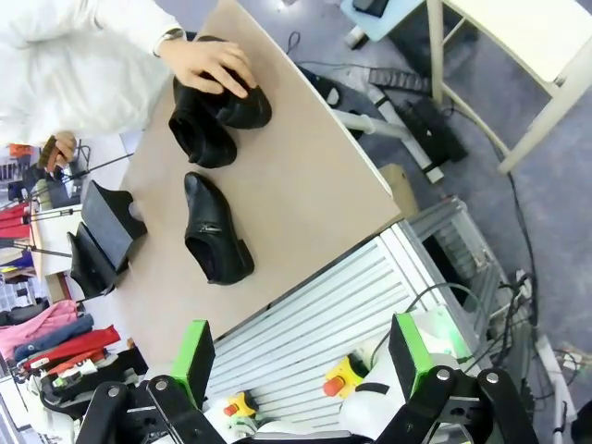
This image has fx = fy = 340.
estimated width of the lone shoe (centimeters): 11
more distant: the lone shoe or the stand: stand
